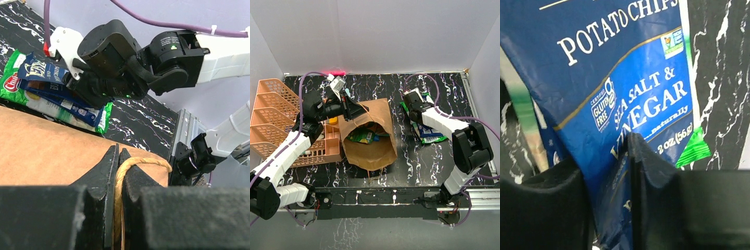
In the pointing direction, the distance still to close between the jaws and the dark blue potato chips packet at <617, 68> is 2.6 cm.
